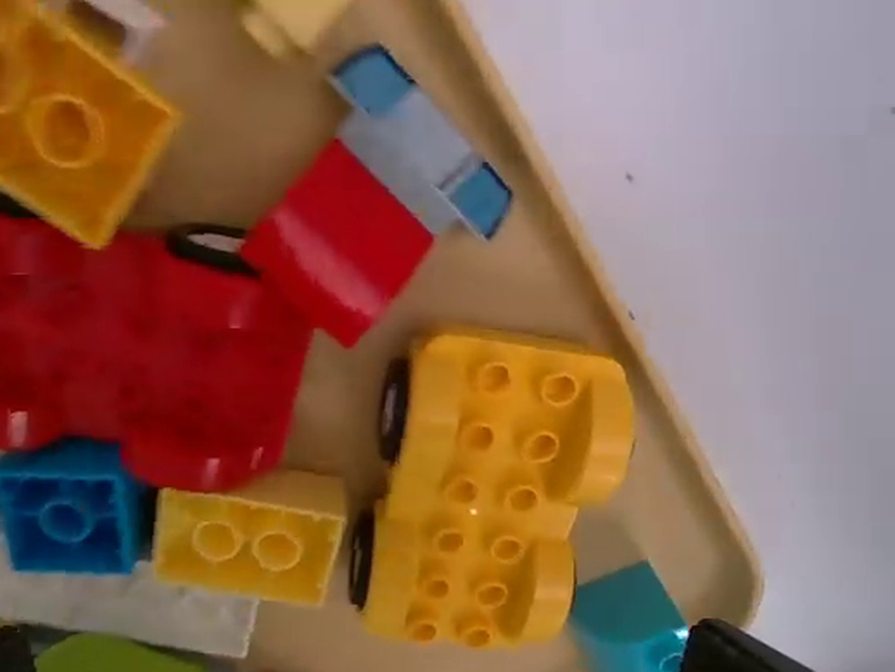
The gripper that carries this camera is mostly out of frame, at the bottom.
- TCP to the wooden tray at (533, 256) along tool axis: 10.7cm
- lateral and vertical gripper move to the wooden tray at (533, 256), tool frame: right 4.5cm / up 3.3cm
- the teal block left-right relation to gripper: right
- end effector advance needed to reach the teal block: 8.5cm
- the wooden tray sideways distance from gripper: right 4.5cm
